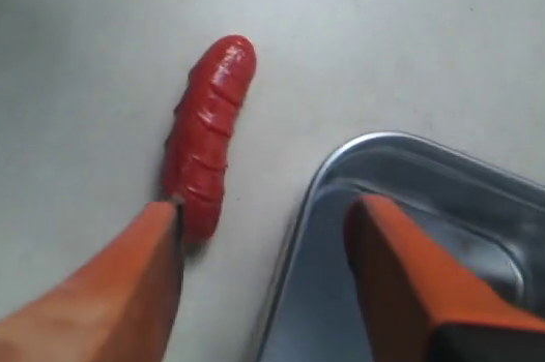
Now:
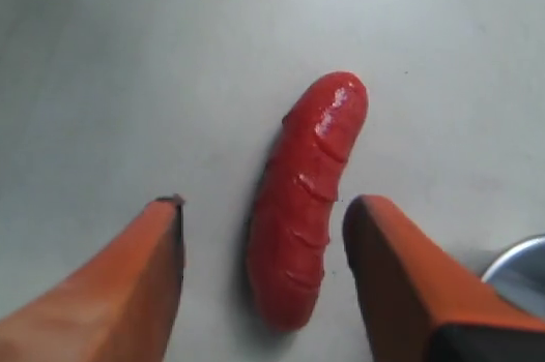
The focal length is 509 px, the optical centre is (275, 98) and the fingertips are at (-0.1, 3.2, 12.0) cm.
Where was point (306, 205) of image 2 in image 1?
[203, 135]
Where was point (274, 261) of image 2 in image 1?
[178, 180]
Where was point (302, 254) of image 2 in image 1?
[202, 175]
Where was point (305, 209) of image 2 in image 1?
[202, 139]
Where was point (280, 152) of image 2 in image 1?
[184, 99]
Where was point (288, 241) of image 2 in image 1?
[189, 163]
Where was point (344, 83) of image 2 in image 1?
[234, 42]
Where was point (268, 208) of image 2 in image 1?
[174, 142]
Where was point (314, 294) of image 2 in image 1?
[217, 208]
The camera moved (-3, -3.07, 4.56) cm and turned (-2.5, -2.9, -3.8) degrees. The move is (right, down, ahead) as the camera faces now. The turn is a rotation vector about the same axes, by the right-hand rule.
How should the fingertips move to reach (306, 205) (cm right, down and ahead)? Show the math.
Match in image 1: (203, 135)
Lens distortion: small
With the camera's turn undone = (203, 135) rotated by (2.5, 2.9, 3.8) degrees = (228, 109)
Disparity in y = 109 - 205 = -96 px
Pixels from centre = 109 - 98 = 11 px
Depth = (focal length * move down - pixels from centre * move ahead) / disparity = (509 * (-3.07) - 11 * 4.56) / (-96) = (-1562.63 - 50.16) / (-96) = -1612.79 / (-96) = 16.8 cm
Right of the camera = (x - centre x) * depth / focal length = (306 - 275) * 16.8 / 509 = 1.0 cm
Down from the camera = (y - centre y) * depth / focal length = (205 - 98) * 16.8 / 509 = 3.5 cm
From the fingertips = (right, down, depth) - fingertips = (1.0, 3.5, 16.8) - (-0.1, 3.2, 12.0) = (1.1, 0.3, 4.8) cm
Between the fingers? no
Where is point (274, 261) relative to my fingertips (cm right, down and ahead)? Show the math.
Match in image 1: (178, 180)
Lens distortion: small
With the camera's turn undone = (178, 180) rotated by (2.5, 2.9, 3.8) degrees = (201, 151)
Disparity in y = 151 - 261 = -110 px
Pixels from centre = 151 - 98 = 53 px
Depth = (focal length * move down - pixels from centre * move ahead) / disparity = (509 * (-3.07) - 53 * 4.56) / (-110) = (-1562.63 - 241.68) / (-110) = -1804.31 / (-110) = 16.4 cm
Right of the camera = (x - centre x) * depth / focal length = (274 - 275) * 16.4 / 509 = 0.0 cm
Down from the camera = (y - centre y) * depth / focal length = (261 - 98) * 16.4 / 509 = 5.3 cm
From the fingertips = (right, down, depth) - fingertips = (0.0, 5.3, 16.4) - (-0.1, 3.2, 12.0) = (0.1, 2.1, 4.4) cm
Between the fingers? no
